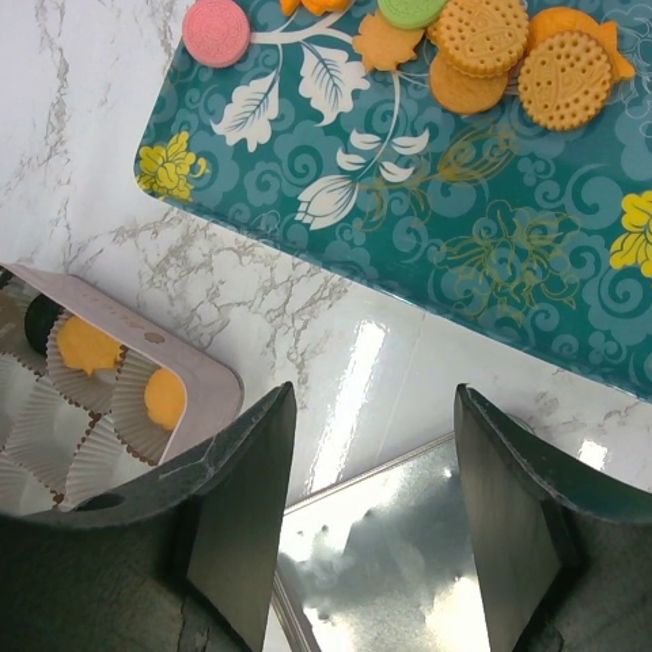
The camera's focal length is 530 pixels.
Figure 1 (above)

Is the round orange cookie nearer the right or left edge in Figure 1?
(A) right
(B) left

(A) right

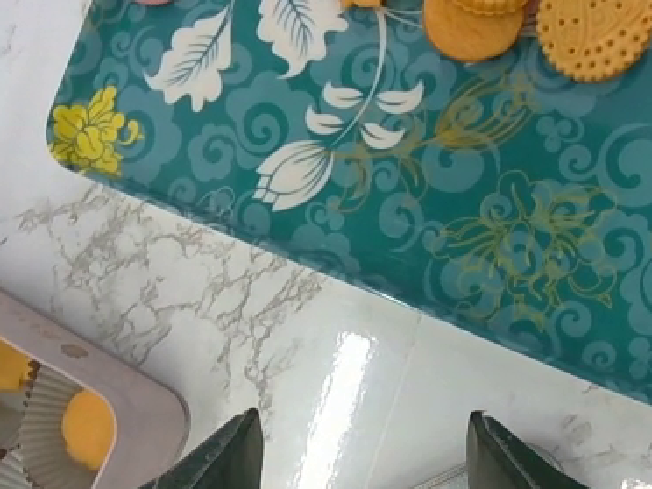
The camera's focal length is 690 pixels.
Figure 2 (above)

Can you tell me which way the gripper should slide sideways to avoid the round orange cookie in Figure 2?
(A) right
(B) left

(B) left

